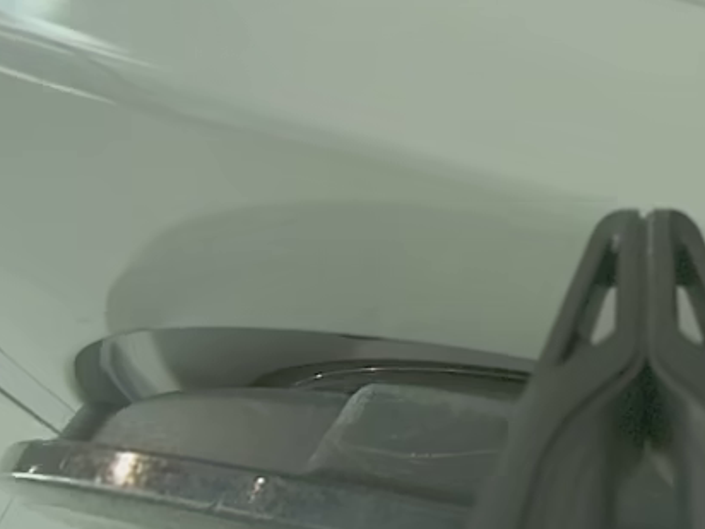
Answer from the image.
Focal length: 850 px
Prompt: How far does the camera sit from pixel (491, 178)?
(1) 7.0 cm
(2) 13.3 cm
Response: (2) 13.3 cm

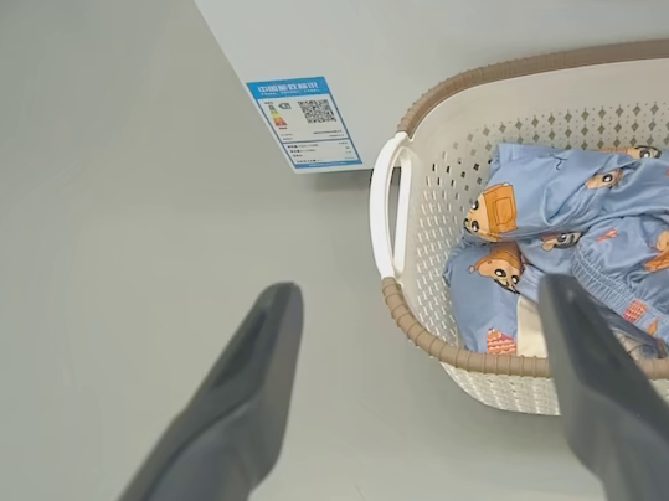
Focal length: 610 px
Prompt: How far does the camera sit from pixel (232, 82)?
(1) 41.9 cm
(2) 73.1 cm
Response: (2) 73.1 cm

